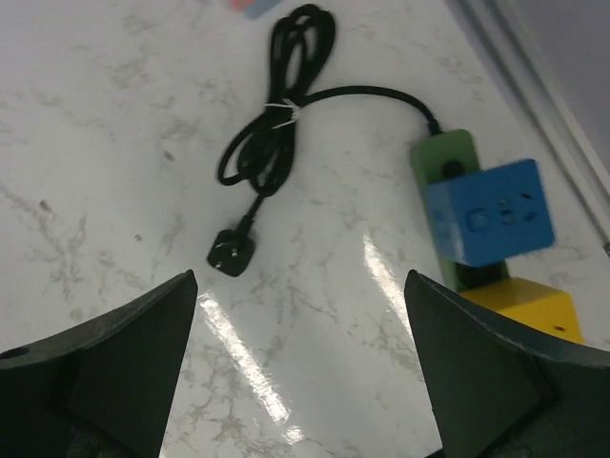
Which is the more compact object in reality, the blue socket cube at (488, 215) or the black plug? The black plug.
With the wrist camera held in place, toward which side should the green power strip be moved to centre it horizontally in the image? Left.
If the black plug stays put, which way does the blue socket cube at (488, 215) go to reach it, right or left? Left.
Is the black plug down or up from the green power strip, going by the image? Down.
